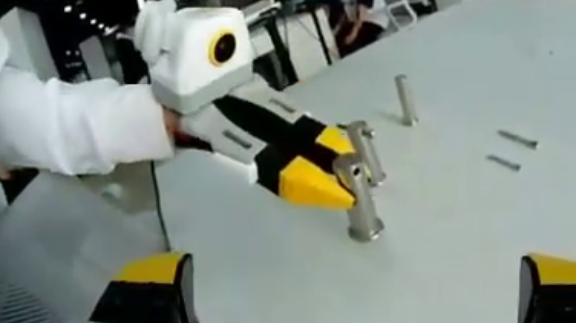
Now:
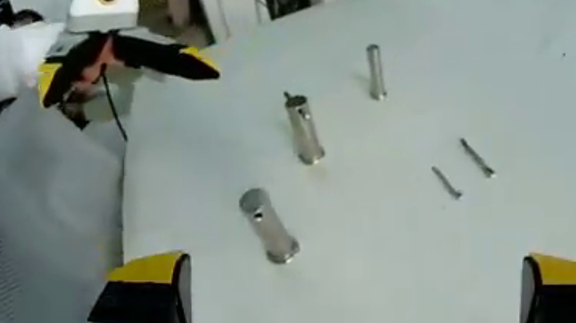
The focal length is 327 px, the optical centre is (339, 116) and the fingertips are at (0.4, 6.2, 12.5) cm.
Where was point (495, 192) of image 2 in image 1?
[545, 156]
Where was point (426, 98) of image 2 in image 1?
[454, 113]
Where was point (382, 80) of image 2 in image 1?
[412, 106]
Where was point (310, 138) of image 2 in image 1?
[373, 162]
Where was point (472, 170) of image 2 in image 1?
[518, 147]
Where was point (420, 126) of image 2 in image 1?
[458, 132]
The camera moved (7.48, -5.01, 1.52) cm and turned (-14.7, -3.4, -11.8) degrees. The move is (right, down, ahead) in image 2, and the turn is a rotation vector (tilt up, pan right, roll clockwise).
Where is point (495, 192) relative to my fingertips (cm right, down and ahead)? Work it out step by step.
Same point in image 1: (545, 156)
Lens distortion: too large to triangulate
Depth by eye: about 23.8 cm
Right of the camera: about 12.6 cm
Down from the camera: about 6.1 cm
From the fingertips = (right, down, depth) - fingertips = (12.6, 6.1, 23.8) - (0.4, 6.2, 12.5) = (12.2, -0.1, 11.3) cm
Is that point where the fingertips would close? no
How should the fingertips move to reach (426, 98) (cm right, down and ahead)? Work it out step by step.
Same point in image 1: (454, 113)
Lens distortion: small
Corrected for the turn = (454, 113) rotated by (14.7, 3.4, 11.8) degrees = (487, 54)
Parallax in x = 487 - 426 = 61 px
Pixels from centre = 487 - 339 = 148 px
Depth = (focal length * move right - pixels from centre * move ahead) / parallax = (327 * 7.48 - 148 * 1.52) / 61 = (2445.96 - 224.96) / 61 = 2221 / 61 = 36.4 cm
Right of the camera: about 9.9 cm
Down from the camera: about -2.1 cm
From the fingertips = (right, down, depth) - fingertips = (9.9, -2.1, 36.4) - (0.4, 6.2, 12.5) = (9.5, -8.3, 23.9) cm
Is that point where the fingertips would close? no
